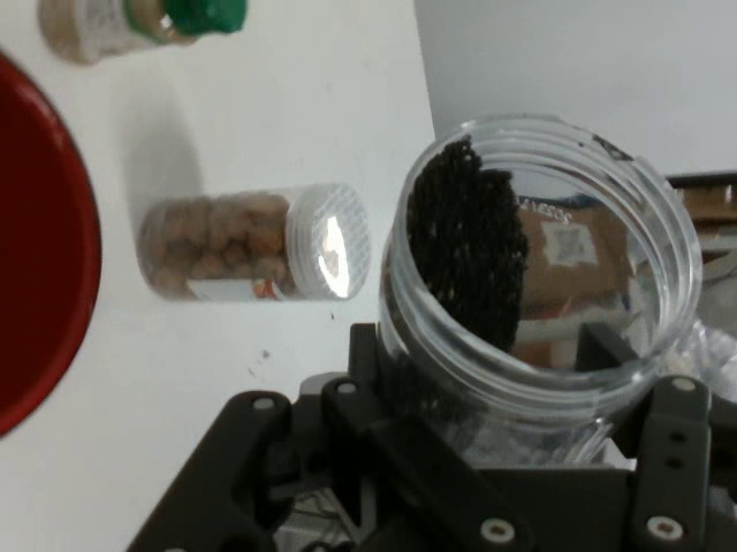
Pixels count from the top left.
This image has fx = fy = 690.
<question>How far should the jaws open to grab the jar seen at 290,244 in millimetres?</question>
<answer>Around 59 mm.</answer>
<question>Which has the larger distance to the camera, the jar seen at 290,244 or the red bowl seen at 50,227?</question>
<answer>The jar.</answer>
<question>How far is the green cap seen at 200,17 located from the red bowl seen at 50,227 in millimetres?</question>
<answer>Around 114 mm.</answer>
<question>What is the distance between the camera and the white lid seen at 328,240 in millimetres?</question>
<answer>Around 361 mm.</answer>
